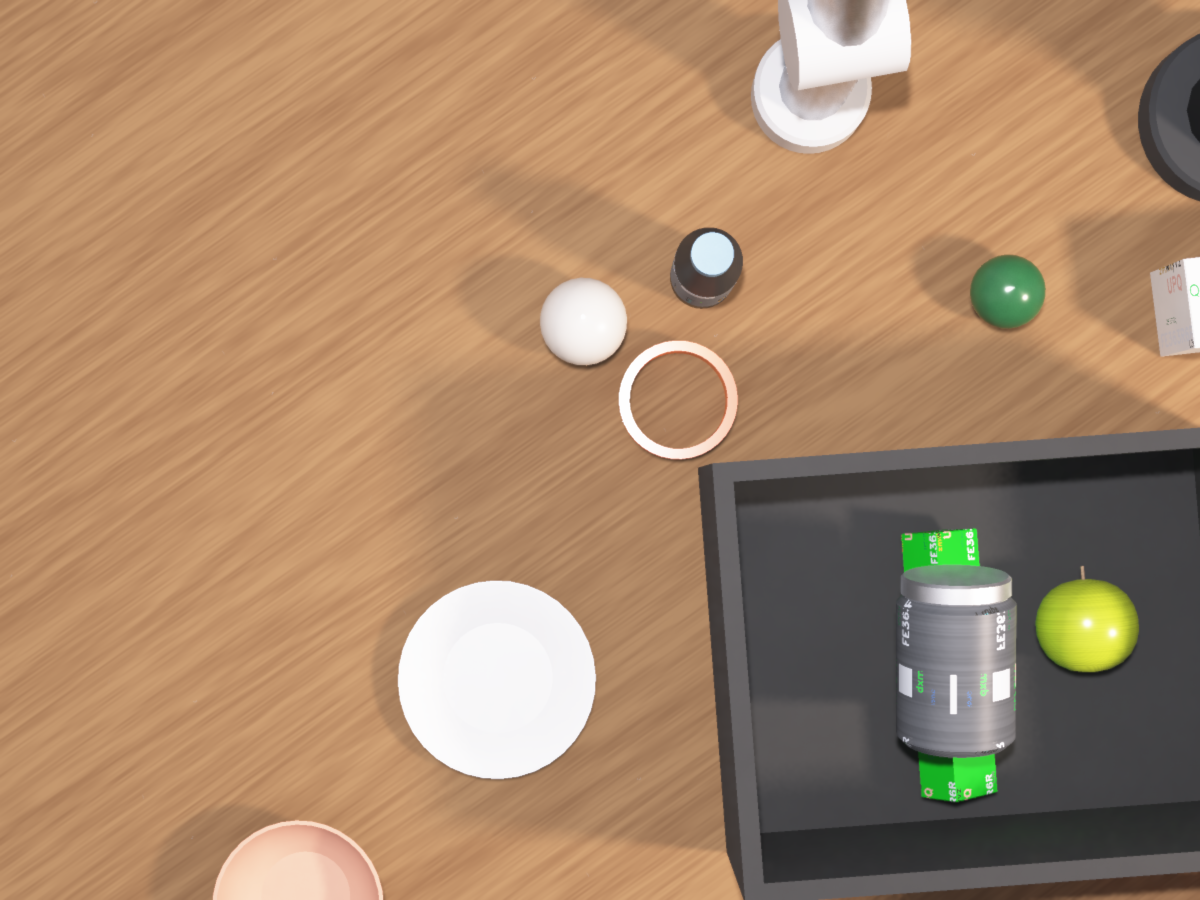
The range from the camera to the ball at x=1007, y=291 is 1.27 metres.
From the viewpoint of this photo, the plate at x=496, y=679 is 1.31 metres away.
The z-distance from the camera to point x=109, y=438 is 1.32 metres.
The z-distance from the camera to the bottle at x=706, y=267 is 1.20 metres.
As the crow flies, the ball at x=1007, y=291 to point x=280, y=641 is 0.62 metres.
